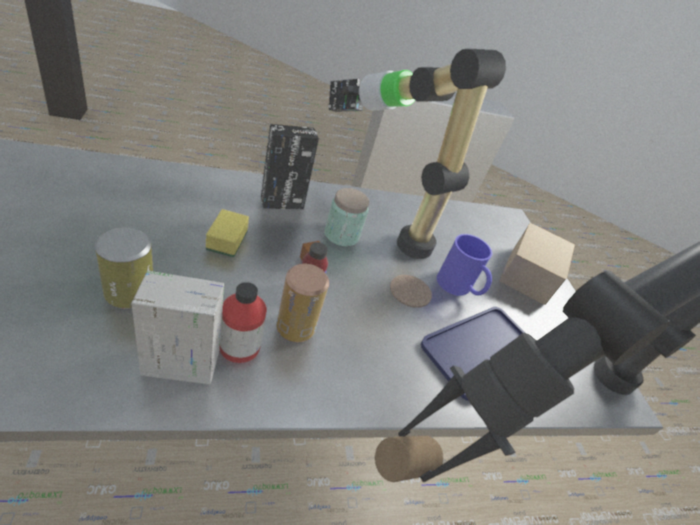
Find the depth of the sponge near 227,233. Roughly 83.0 centimetres
How much distance lies between the box near 178,326 and the sponge near 227,233, point to point? Roughly 30.1 centimetres
Need the closer of the box near 178,326 and the spot at pixel 630,502 to the camera. The box near 178,326
